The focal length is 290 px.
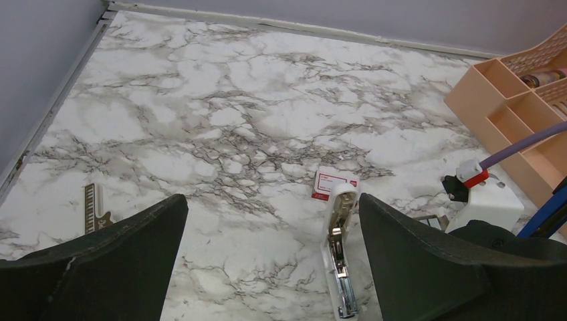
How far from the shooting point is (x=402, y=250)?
0.316ft

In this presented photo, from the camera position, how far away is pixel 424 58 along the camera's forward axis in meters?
0.632

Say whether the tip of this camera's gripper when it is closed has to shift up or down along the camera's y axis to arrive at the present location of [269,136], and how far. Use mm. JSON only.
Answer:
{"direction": "up", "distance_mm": 64}

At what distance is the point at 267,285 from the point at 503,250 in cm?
27.4

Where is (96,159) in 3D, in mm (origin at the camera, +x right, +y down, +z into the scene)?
(-279, -7, 422)

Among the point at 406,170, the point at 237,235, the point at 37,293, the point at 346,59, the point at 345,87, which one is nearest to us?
the point at 37,293

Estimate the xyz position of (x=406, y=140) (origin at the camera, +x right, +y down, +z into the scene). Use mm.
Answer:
(211, -41, 508)

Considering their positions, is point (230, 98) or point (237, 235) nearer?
point (237, 235)

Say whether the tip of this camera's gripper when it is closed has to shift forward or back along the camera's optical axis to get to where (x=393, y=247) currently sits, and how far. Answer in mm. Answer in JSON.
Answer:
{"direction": "back", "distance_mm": 46}

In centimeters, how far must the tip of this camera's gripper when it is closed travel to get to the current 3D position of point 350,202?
19.1

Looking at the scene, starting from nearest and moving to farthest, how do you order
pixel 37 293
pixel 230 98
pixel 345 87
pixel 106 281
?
pixel 37 293, pixel 106 281, pixel 230 98, pixel 345 87

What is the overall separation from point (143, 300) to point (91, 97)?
0.490 meters

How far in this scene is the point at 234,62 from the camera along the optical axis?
0.557 m

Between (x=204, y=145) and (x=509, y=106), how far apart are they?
0.516 meters

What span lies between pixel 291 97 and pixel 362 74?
0.165 m

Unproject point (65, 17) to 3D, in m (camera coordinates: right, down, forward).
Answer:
(-0.406, -0.268, 0.526)

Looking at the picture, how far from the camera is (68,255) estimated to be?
72mm

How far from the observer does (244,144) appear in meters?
0.465

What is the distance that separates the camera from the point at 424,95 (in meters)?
0.572

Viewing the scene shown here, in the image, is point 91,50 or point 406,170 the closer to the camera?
point 406,170

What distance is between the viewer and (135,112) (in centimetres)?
47.1

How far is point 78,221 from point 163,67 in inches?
11.77

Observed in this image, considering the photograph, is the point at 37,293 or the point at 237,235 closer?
the point at 37,293

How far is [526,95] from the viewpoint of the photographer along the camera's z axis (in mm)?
484

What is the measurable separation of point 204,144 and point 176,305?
0.231 meters

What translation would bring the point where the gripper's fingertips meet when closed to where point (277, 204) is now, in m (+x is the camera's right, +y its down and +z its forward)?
(-0.006, 0.040, 0.270)

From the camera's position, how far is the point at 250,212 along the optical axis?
0.409 m
